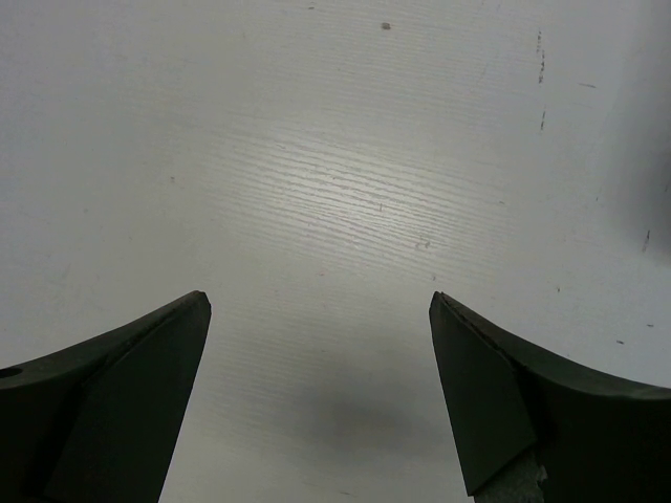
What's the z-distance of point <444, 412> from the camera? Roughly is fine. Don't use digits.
Two hundred seventy-two millimetres
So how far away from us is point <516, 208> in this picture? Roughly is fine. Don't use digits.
Two hundred seventy-three millimetres
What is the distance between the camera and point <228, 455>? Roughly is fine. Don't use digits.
Two hundred eighty-four millimetres
